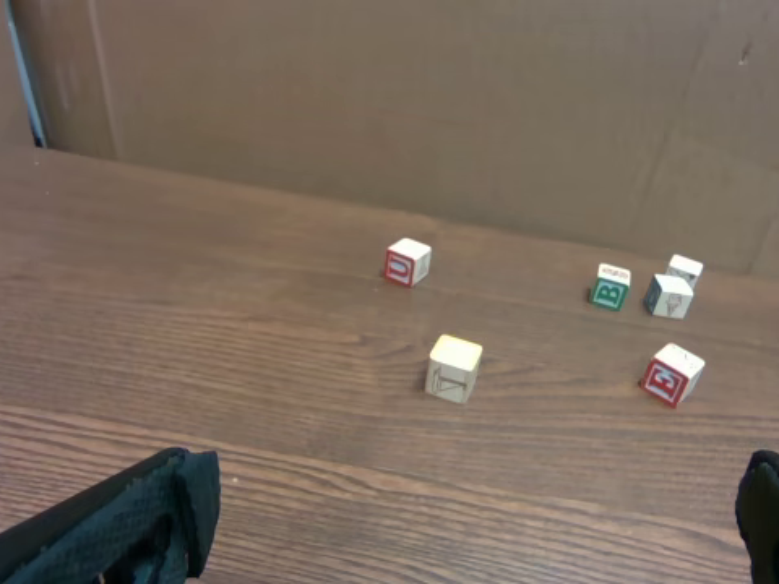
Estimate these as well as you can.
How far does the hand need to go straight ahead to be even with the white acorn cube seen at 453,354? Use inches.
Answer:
8.9 in.
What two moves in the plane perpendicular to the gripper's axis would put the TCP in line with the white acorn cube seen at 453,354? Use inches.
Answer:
Left 0.1 in, then down 4.7 in.
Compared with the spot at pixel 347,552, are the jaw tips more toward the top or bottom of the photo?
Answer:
Top.
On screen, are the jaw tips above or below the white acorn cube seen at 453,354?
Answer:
Below.
